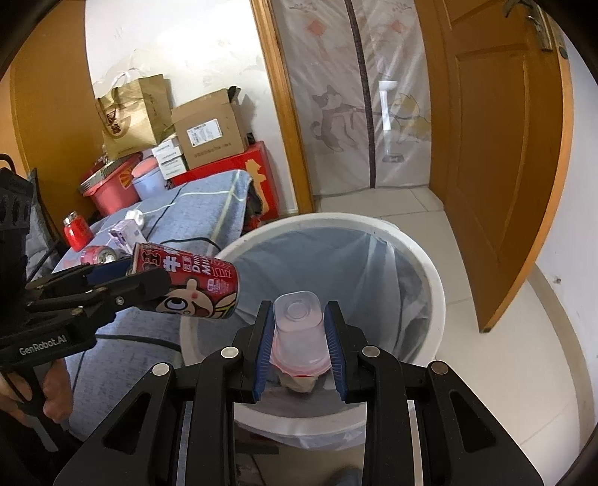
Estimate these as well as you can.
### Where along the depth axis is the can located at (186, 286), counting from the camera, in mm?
148 mm or so.

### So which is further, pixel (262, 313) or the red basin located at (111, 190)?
The red basin located at (111, 190).

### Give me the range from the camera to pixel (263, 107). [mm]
Roughly 819 mm.

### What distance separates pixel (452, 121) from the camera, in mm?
Approximately 764 mm.

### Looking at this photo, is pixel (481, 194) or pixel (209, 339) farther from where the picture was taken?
Pixel (481, 194).

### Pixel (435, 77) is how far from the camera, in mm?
I'd estimate 760 mm.

